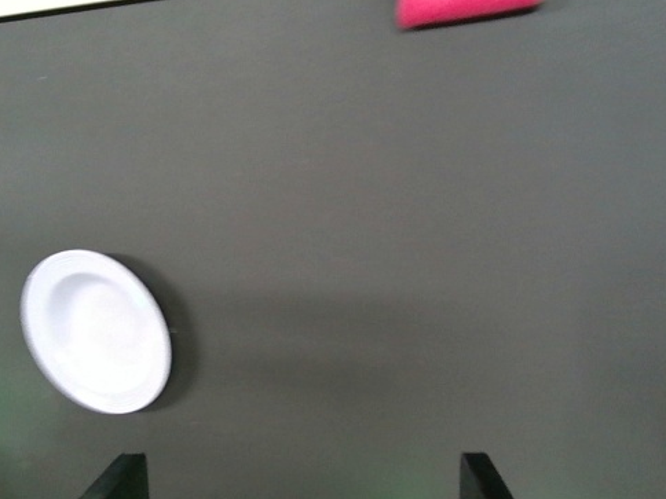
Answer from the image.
1. Which is at less depth: the point at column 90, row 329 or the point at column 639, row 43?
Pretty sure it's the point at column 639, row 43.
2. Estimate the distance from the camera to the point at column 446, row 10.
Roughly 46.6 cm from the viewpoint.
3. Given 30 cm, is the point at column 582, row 353 nearer the camera than that? Reply YES or NO.
NO
4. distance the point at column 186, row 190 and the point at column 582, row 353
They're about 45.4 cm apart.
5. Tell me the distance from the viewpoint to the point at column 35, row 281.
It's 67.7 cm away.
6. What distance separates the point at column 186, row 190 from the camera?
It's 61.0 cm away.
7. How far into the scene is the point at column 641, row 315, counting from the camera?
I'd say 48.9 cm.
8. Find the real distance, not the image one, between the point at column 446, row 10 and the point at column 35, row 281.
Approximately 57.8 cm.
